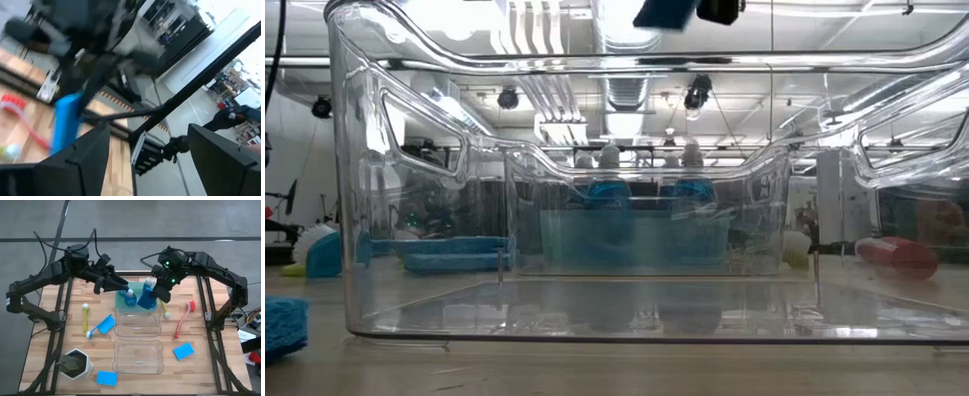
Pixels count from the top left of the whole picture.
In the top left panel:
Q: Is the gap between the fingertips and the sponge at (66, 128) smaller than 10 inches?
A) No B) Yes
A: B
